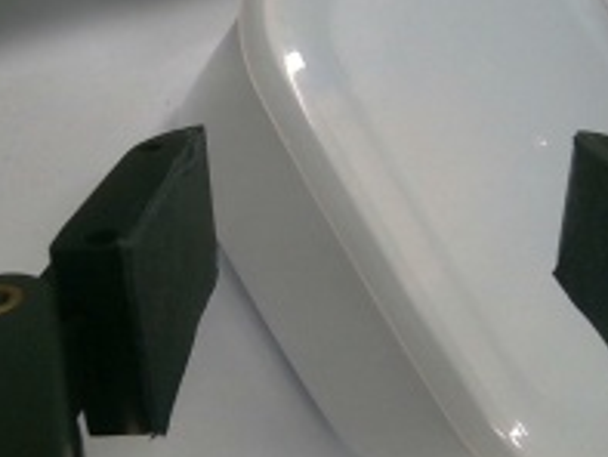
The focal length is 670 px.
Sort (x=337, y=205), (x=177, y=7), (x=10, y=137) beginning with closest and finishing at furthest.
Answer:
(x=337, y=205), (x=10, y=137), (x=177, y=7)

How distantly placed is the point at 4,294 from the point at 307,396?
0.359 feet

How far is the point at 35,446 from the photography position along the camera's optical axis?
5.4cm

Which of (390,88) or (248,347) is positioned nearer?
(390,88)

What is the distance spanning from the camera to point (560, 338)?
0.132 m

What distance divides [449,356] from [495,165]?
0.043 metres

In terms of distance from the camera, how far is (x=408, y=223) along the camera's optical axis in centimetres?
12.1

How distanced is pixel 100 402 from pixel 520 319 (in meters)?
0.083

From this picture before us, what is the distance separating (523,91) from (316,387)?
8.6 cm

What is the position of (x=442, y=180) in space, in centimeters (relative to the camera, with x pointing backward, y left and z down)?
(-12.9, -2.7, -0.9)

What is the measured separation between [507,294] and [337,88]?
0.168 ft

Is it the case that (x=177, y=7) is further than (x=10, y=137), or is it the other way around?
(x=177, y=7)

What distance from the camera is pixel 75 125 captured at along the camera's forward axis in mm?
162

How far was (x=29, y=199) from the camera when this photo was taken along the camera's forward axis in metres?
0.152

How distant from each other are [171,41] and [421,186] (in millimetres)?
92

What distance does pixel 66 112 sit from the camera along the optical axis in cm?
16.2

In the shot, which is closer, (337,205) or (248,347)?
(337,205)

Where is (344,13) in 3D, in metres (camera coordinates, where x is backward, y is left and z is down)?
(-0.128, -0.008, -0.041)

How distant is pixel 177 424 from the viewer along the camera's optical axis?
0.154 meters

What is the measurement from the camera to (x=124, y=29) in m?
0.176

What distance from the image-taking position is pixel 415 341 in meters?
0.120

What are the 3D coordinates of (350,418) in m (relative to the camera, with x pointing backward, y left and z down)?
(-0.159, -0.011, 0.045)

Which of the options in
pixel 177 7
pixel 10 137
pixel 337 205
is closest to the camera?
pixel 337 205
